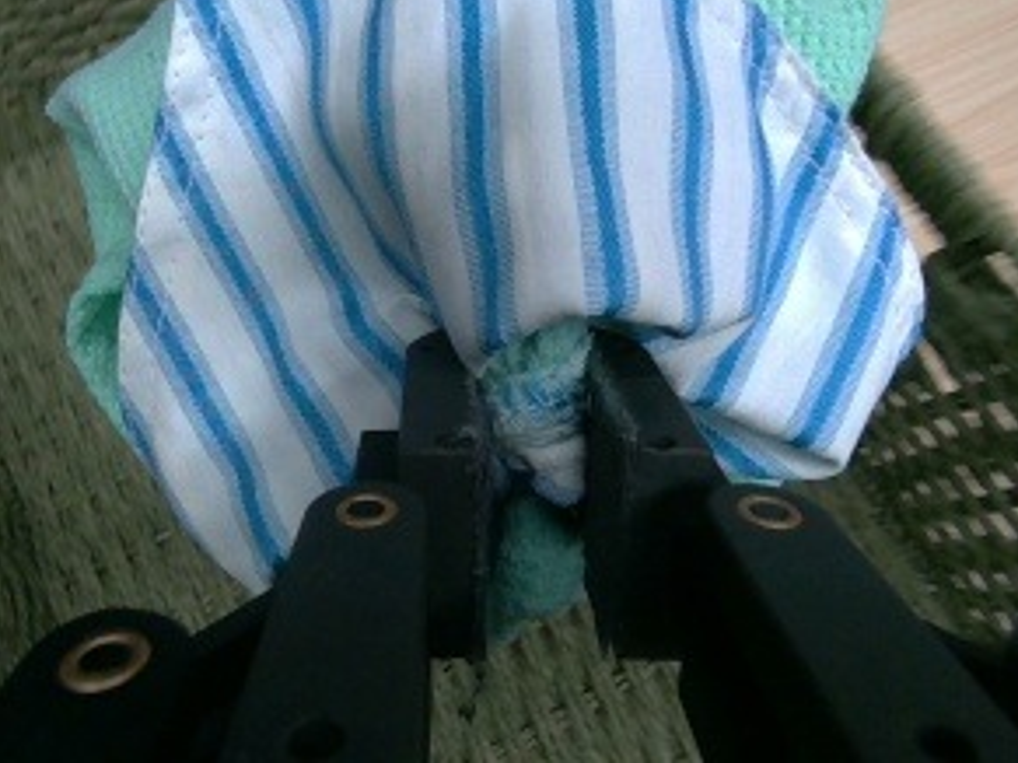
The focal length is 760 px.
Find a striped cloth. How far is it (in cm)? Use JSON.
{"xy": [502, 138], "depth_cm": 8.5}
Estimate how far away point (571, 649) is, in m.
0.238
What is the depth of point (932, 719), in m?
0.048
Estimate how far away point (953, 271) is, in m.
0.171
